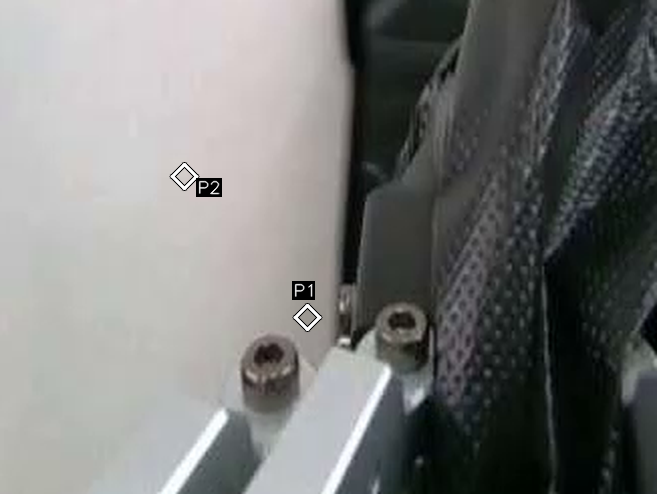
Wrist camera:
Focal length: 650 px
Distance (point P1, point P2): 11 centimetres.
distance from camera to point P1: 47 centimetres.
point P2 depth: 43 centimetres.
